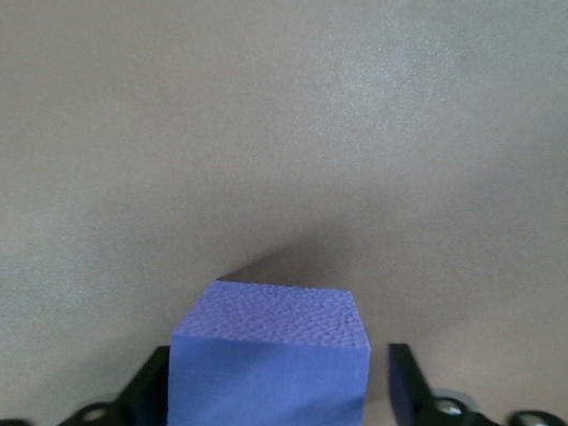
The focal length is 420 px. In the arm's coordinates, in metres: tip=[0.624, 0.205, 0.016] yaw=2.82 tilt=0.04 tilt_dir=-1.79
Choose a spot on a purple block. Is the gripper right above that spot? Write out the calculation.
Purple block: pixel (268, 360)
Spot straight below the gripper: (283, 357)
Offset right in the image: about -0.002 m
Offset up in the image: about 0.016 m
Image right, in the arm's axes = (cos(yaw), sin(yaw)) = (cos(2.82), sin(2.82)) = (-0.949, 0.316)
Image up, in the arm's axes = (-sin(yaw), cos(yaw)) = (-0.316, -0.949)
Move = offset right * image right + offset up * image up = -0.002 * (-0.949, 0.316) + 0.016 * (-0.316, -0.949) = (-0.003, -0.016) m
Goal = tip + move = (0.624, 0.205) + (-0.003, -0.016) = (0.621, 0.189) m
Distance to move = sqrt((-0.003)^2 + (-0.016)^2) = 0.016 m
Lined up (within 0.02 m)? 0.016 < 0.02, so yes
